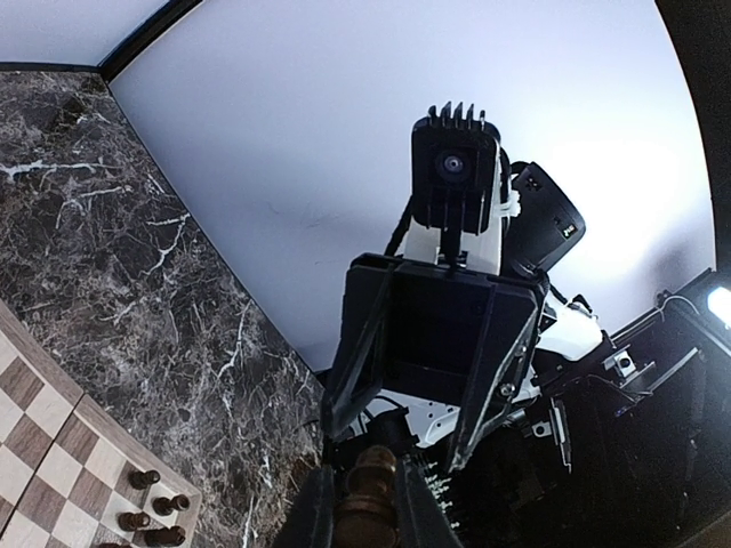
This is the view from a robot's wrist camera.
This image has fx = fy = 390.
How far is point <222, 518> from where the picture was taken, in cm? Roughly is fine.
33 centimetres

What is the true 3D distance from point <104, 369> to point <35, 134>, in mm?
282 millimetres

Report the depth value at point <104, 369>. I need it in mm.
306 millimetres

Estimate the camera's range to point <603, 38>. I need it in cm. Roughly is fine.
51 centimetres

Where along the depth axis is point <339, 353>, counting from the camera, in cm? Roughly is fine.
15 centimetres

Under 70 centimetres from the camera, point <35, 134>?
yes

